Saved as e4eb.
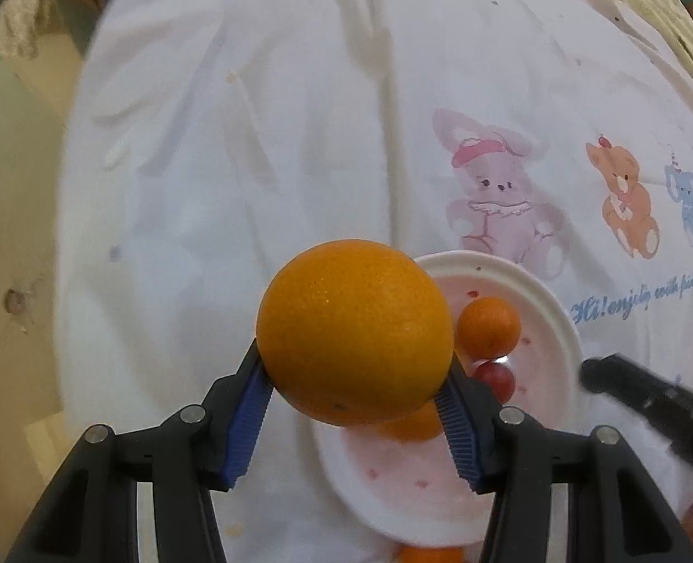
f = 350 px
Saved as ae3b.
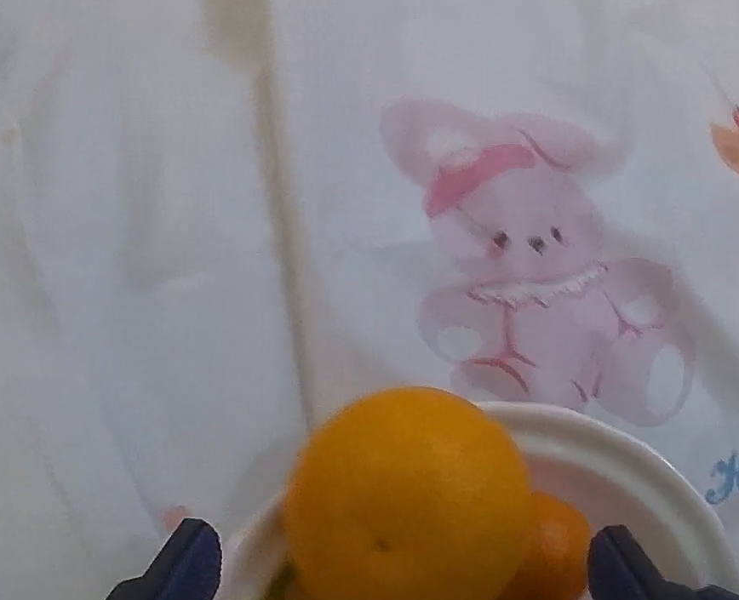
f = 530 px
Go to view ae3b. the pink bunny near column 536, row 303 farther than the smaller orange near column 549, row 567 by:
0.058 m
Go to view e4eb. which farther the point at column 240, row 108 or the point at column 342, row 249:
the point at column 240, row 108
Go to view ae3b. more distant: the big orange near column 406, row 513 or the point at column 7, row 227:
the point at column 7, row 227
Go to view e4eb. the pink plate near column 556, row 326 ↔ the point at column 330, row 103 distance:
0.244 m
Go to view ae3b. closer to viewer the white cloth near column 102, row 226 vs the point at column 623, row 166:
the white cloth near column 102, row 226
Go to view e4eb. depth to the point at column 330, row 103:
0.244 m
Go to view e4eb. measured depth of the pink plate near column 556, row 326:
0.222 m
